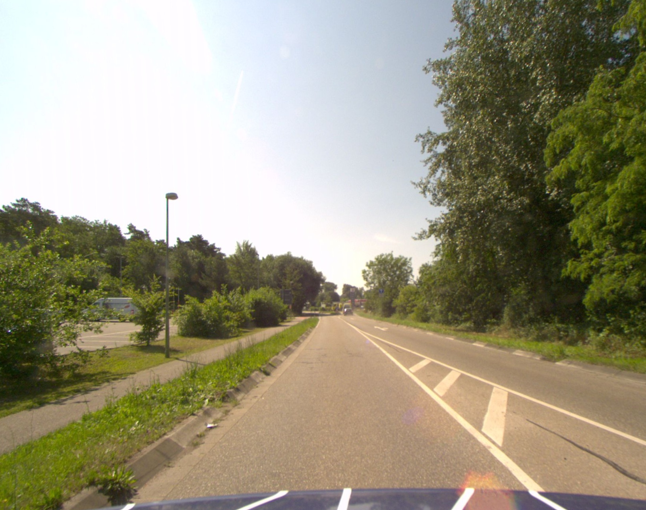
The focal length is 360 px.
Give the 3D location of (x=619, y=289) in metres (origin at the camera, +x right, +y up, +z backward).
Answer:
(11.28, -1.29, -12.85)

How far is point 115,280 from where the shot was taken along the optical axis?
63.1 metres

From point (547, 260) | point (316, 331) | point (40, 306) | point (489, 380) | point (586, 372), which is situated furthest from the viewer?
point (316, 331)

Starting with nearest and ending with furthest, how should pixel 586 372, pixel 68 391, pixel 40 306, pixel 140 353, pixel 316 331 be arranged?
pixel 586 372
pixel 68 391
pixel 40 306
pixel 140 353
pixel 316 331

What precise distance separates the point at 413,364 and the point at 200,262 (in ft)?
248

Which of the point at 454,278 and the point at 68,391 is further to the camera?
the point at 454,278

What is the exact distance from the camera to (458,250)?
838 inches

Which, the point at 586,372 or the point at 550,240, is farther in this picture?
the point at 550,240

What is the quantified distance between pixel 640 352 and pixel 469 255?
12522 mm

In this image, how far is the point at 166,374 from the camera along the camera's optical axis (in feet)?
34.6

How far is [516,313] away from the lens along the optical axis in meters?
18.2

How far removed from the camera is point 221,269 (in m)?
70.0

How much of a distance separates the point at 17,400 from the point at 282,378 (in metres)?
5.94

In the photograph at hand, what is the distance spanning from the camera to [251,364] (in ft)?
31.0

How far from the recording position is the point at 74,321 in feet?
38.5

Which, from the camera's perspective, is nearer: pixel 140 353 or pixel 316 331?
pixel 140 353

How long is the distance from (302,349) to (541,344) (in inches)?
366

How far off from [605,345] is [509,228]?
660 cm

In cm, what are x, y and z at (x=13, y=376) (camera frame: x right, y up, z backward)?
(-771, -308, -929)

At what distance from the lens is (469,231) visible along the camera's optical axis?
18.2 m

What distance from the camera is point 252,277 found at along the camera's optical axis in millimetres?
74937

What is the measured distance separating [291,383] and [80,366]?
26.4 feet

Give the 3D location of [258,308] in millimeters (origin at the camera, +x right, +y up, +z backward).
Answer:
(-6257, -5355, -35867)
